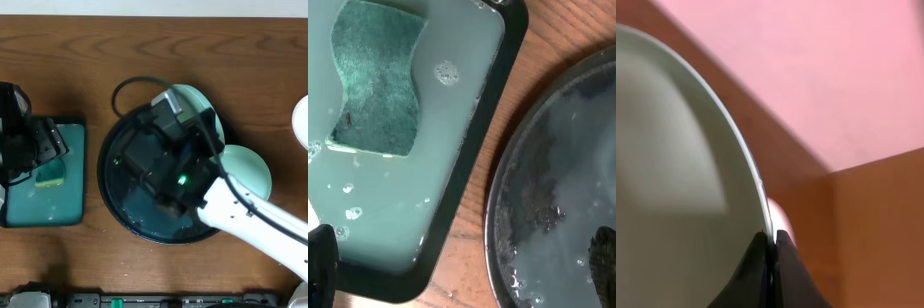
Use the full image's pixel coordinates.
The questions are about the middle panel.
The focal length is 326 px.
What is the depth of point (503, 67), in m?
0.28
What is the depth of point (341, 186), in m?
0.27
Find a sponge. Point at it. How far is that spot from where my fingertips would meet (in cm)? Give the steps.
Where the fingertips would meet: at (461, 243), depth ≈ 9.5 cm
Sponge: at (377, 78), depth ≈ 24.9 cm
Forward = object depth - fingertip depth = 24.9 - 9.5 = 15.4 cm
Right of the fingertips ≈ -6.6 cm
Down from the fingertips ≈ -7.2 cm
Total distance = √(forward² + right² + down²) = √(15.4² + (-6.6)² + (-7.2)²) = 18.2 cm
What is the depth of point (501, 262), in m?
0.32
